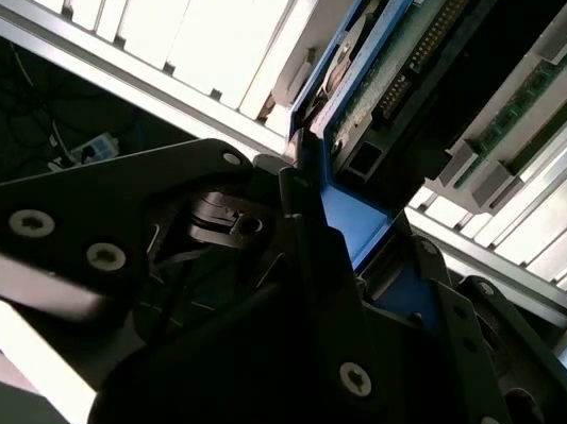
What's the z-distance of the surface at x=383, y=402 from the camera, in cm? Around 6.4 cm.
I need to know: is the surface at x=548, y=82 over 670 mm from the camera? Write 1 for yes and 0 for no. 0
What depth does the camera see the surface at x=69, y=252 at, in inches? Roughly 2.7 in from the viewpoint.
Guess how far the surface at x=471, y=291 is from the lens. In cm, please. 12.0 cm or so.
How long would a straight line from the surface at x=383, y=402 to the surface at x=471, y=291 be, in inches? It's about 2.7 in.
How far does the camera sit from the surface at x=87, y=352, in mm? 66 mm, roughly.
